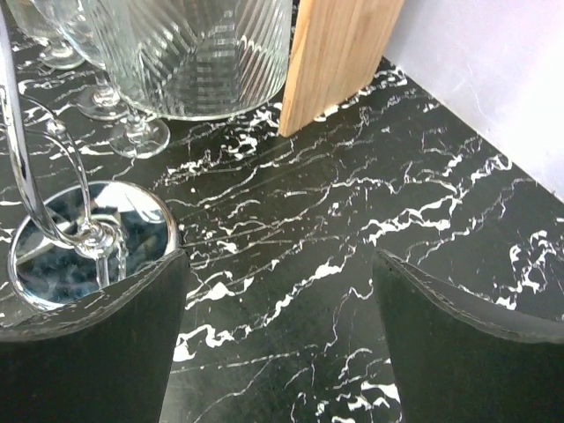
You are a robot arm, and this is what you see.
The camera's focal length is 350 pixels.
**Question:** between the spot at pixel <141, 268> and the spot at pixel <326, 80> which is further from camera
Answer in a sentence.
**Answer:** It's the spot at pixel <326, 80>.

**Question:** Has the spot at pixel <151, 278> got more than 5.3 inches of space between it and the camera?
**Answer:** no

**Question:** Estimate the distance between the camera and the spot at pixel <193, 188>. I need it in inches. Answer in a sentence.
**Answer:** It's about 15.2 inches away.

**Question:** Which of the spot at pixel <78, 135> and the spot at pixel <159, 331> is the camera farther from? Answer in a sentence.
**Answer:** It would be the spot at pixel <78, 135>.

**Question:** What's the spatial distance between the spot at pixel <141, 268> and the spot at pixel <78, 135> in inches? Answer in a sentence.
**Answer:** I get 8.1 inches.

